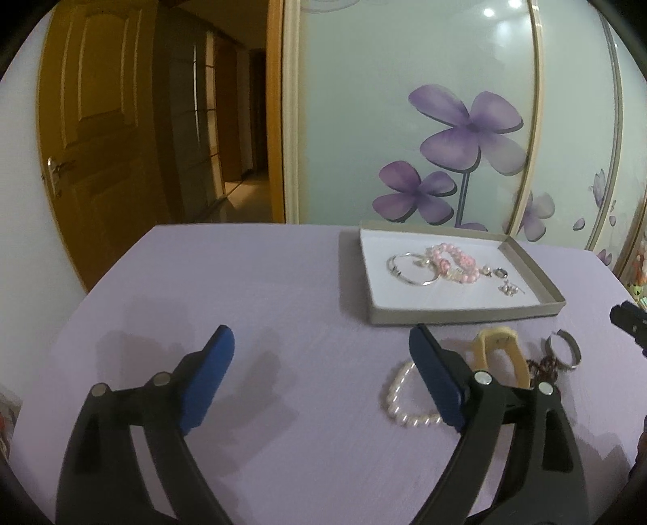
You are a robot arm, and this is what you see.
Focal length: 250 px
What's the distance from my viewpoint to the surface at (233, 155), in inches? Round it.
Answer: Approx. 113 inches
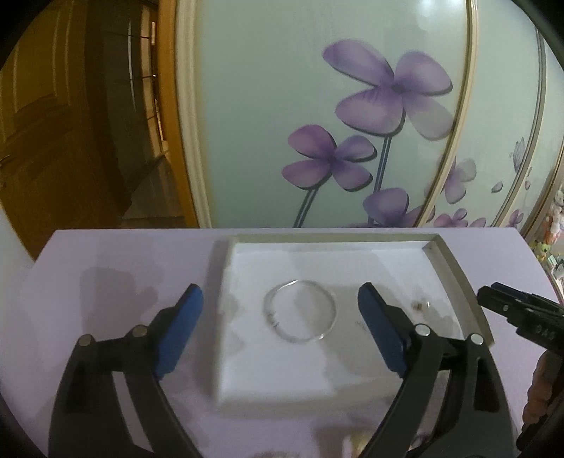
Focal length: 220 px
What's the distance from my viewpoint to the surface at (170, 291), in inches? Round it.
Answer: Approx. 8 inches
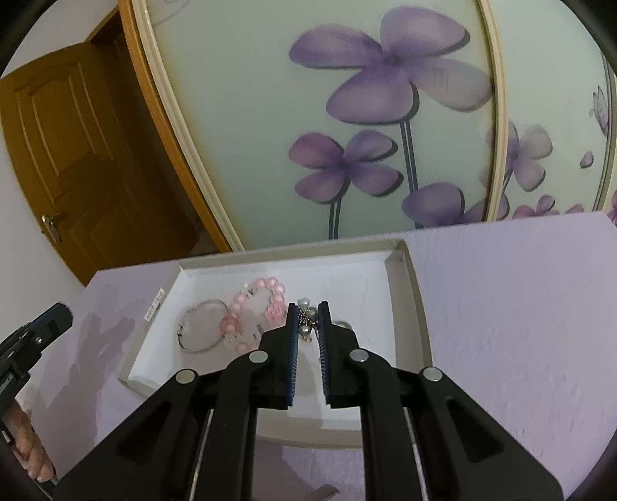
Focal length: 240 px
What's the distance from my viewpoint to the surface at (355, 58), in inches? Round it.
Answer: Approx. 15 inches
